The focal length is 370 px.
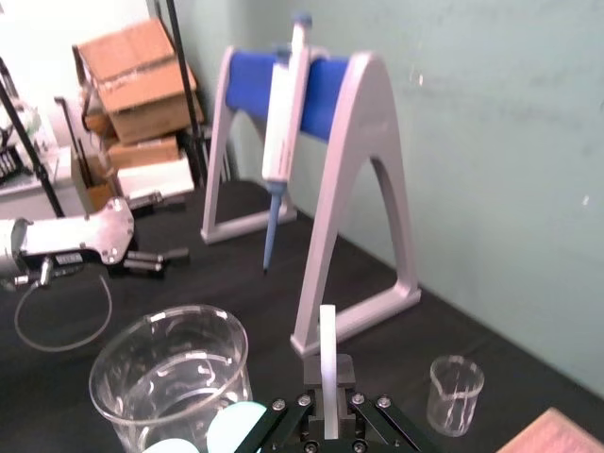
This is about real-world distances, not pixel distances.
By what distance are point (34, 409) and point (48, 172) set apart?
41.54 inches

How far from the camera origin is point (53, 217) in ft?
3.69

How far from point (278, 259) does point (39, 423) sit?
1.036 feet

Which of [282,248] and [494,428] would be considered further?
[282,248]

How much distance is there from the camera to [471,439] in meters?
0.29

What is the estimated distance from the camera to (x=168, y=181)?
5.471 feet

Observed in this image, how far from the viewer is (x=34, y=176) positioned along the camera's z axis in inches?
43.57

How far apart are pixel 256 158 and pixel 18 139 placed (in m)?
0.78

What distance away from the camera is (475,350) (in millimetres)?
372

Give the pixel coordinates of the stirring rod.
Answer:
[327,359]

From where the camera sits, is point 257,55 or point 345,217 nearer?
point 257,55

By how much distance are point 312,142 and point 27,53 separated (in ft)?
6.41

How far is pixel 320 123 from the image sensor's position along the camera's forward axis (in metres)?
0.34

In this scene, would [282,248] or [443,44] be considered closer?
[282,248]

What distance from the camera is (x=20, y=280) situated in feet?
1.18

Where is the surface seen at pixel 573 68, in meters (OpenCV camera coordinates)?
(0.351, -0.216, 0.484)

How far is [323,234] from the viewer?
1.072 feet

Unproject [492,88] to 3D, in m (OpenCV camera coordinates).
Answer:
(0.294, -0.228, 0.581)
